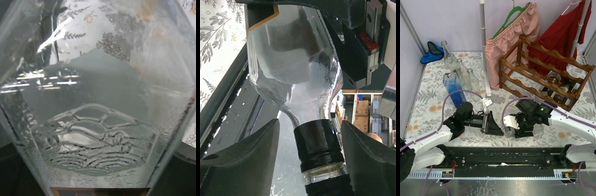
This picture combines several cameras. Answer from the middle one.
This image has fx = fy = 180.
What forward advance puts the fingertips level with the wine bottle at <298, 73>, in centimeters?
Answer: 0.8 cm
